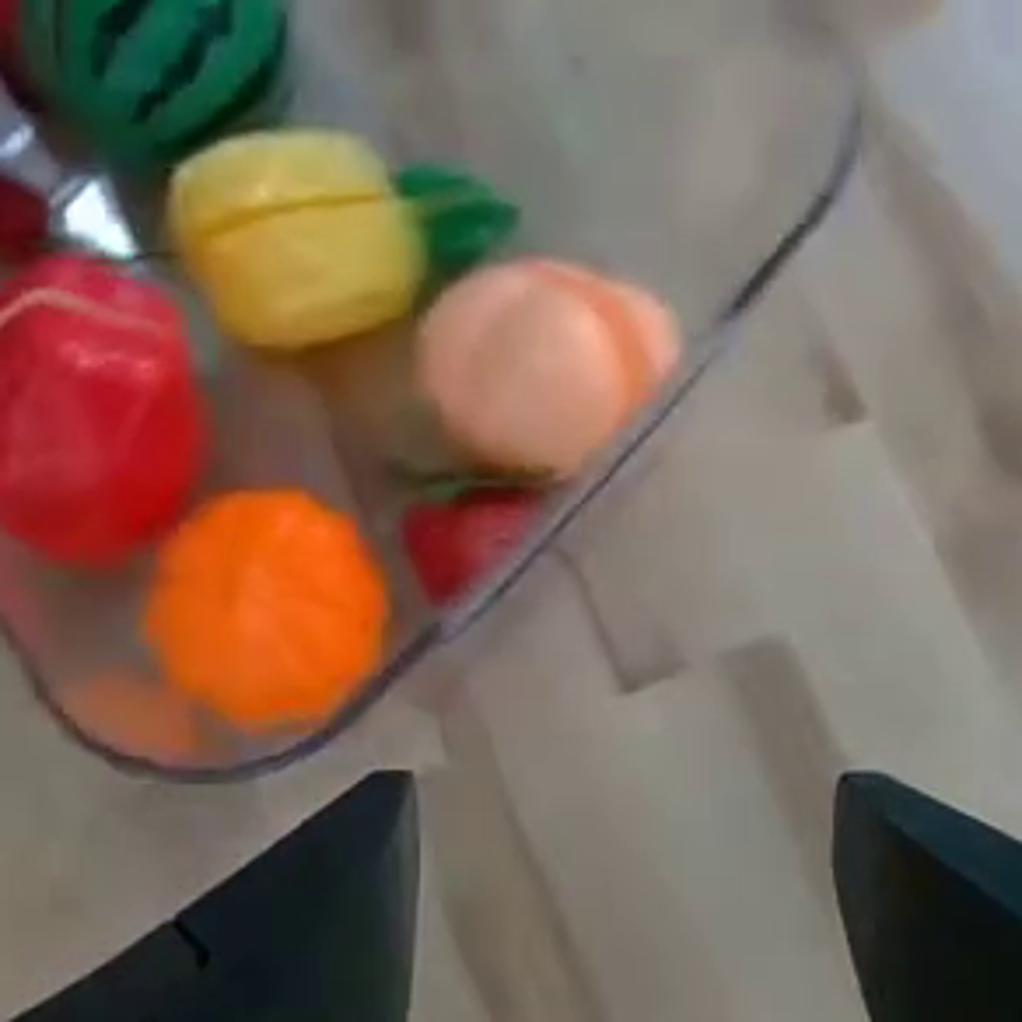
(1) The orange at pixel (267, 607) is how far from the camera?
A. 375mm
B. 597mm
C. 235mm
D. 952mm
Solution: C
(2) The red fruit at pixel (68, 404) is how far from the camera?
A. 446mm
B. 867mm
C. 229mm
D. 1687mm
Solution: C
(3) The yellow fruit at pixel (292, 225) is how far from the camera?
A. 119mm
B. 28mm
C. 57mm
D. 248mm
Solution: D
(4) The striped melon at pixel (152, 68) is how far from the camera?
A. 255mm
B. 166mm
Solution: A
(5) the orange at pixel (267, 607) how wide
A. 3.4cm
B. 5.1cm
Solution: B
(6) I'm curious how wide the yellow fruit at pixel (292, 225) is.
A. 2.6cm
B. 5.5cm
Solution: B
